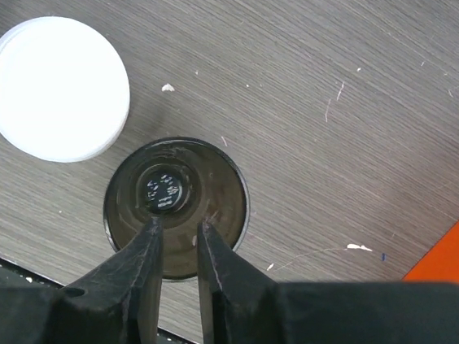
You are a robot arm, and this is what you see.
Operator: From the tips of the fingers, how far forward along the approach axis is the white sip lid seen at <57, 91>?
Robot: 11.1 centimetres.
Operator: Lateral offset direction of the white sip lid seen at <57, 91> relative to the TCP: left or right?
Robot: Left.
